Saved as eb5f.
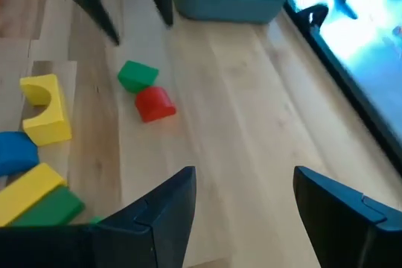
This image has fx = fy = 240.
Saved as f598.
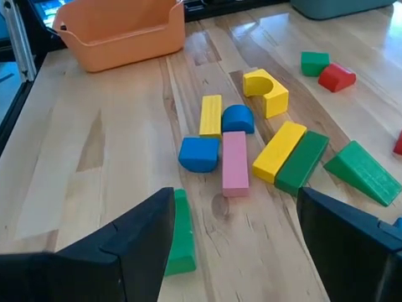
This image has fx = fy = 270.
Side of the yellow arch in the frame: right.
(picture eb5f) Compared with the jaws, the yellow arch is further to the left in the image.
